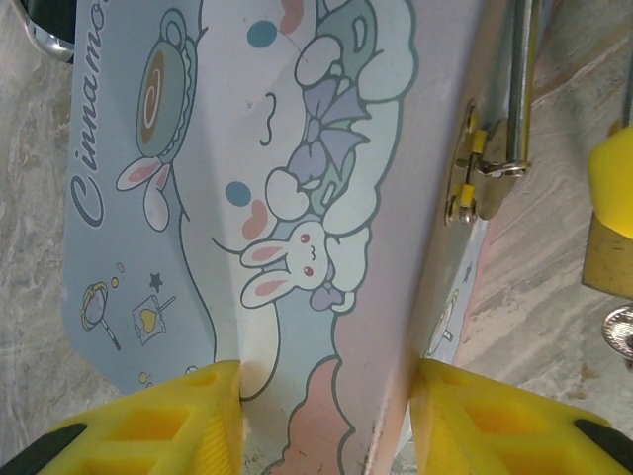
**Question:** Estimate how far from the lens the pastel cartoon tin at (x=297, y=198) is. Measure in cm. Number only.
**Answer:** 8.0

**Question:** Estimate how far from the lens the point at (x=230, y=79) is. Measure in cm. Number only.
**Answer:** 8.9

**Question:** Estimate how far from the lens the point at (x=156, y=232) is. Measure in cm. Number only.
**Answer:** 10.9

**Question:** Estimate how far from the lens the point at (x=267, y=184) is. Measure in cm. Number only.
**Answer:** 8.5

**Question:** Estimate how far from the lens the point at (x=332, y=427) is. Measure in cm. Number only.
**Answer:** 8.1

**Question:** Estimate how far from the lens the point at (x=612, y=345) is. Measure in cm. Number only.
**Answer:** 10.8

